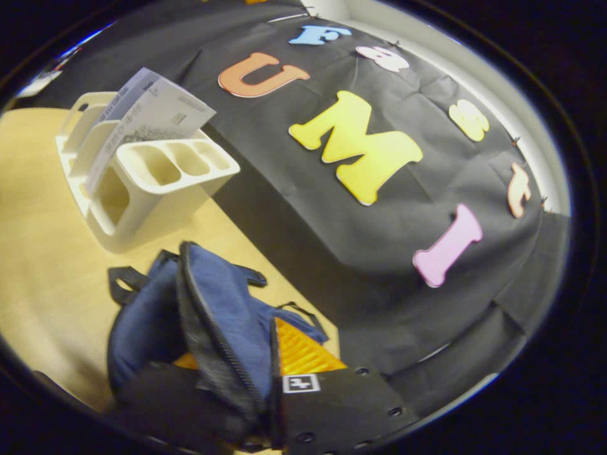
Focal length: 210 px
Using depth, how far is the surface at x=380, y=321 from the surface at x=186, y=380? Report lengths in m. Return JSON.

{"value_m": 0.761}

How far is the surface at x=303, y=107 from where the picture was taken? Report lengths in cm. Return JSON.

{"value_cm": 62.8}

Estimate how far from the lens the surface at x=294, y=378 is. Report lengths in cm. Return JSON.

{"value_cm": 6.1}

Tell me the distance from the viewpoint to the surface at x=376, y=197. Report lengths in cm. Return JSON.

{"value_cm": 62.5}

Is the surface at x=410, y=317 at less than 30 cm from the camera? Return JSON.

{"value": false}

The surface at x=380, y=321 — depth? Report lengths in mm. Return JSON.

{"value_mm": 656}

